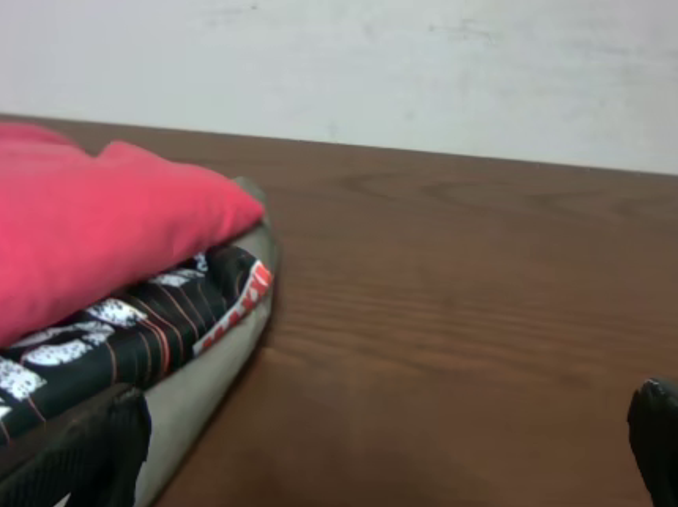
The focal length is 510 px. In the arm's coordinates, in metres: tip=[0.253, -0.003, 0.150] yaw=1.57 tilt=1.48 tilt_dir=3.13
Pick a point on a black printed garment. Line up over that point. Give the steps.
Black printed garment: pixel (126, 342)
Going straight down, the gripper lands: below the image
Offset right in the image: about -0.113 m
Offset up in the image: about 0.112 m
Image right, in the arm's axes = (cos(yaw), sin(yaw)) = (cos(1.57), sin(1.57)) = (0.001, 1.000)
Image up, in the arm's axes = (-sin(yaw), cos(yaw)) = (-1.000, 0.001)
Move = offset right * image right + offset up * image up = -0.113 * (0.001, 1.000) + 0.112 * (-1.000, 0.001) = (-0.112, -0.113) m
Target = tip + move = (0.253, -0.003) + (-0.112, -0.113) = (0.141, -0.116) m
Length of the move = sqrt((-0.112)^2 + (-0.113)^2) = 0.159 m
Lined up before the move (within 0.02 m)? 0.159 >= 0.02, so no
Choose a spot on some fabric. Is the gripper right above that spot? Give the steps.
Fabric: pixel (29, 225)
Going straight down, the gripper lands: below the image
Offset right in the image: about -0.165 m
Offset up in the image: about 0.140 m
Image right, in the arm's axes = (cos(yaw), sin(yaw)) = (cos(1.57), sin(1.57)) = (0.001, 1.000)
Image up, in the arm's axes = (-sin(yaw), cos(yaw)) = (-1.000, 0.001)
Move = offset right * image right + offset up * image up = -0.165 * (0.001, 1.000) + 0.140 * (-1.000, 0.001) = (-0.140, -0.165) m
Target = tip + move = (0.253, -0.003) + (-0.140, -0.165) = (0.113, -0.168) m
Length of the move = sqrt((-0.140)^2 + (-0.165)^2) = 0.216 m
Lined up (within 0.02 m)? 0.216 >= 0.02, so no
